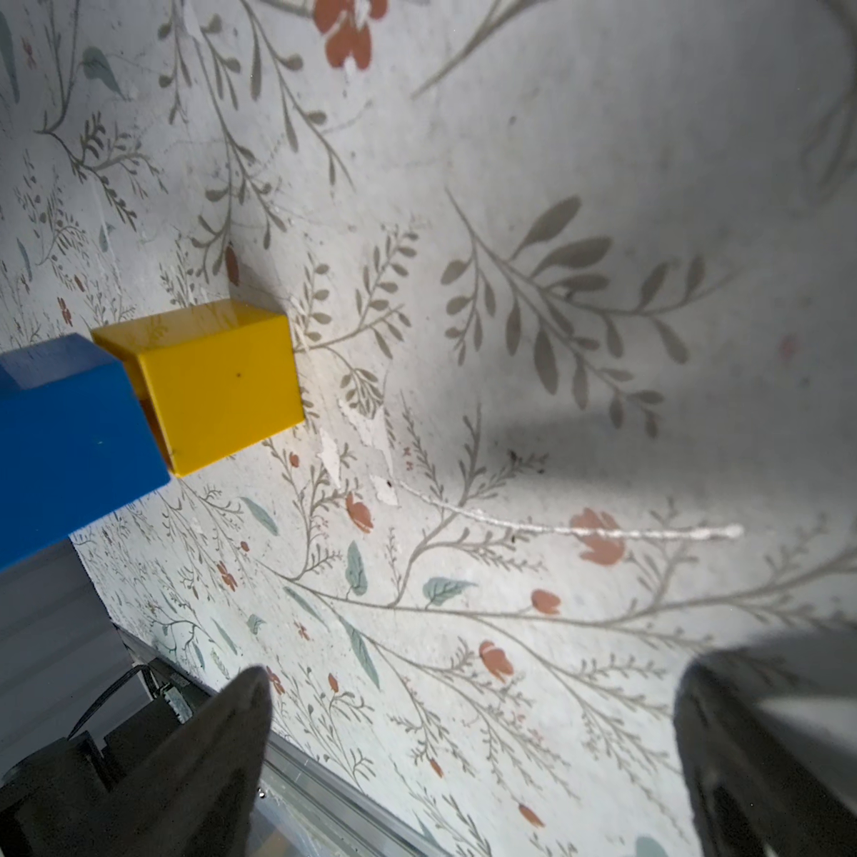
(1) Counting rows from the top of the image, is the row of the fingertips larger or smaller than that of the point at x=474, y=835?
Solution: Smaller
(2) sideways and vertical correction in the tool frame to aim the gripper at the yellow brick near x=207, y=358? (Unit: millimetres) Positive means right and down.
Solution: (-71, -46)
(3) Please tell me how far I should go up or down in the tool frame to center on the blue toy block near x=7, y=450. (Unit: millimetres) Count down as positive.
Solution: -39
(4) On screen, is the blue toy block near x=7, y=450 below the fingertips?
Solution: No
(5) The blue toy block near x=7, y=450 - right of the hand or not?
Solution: No
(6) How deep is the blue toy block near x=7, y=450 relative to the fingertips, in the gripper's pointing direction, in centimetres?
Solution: 2.1
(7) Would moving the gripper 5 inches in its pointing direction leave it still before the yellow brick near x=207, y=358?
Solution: No
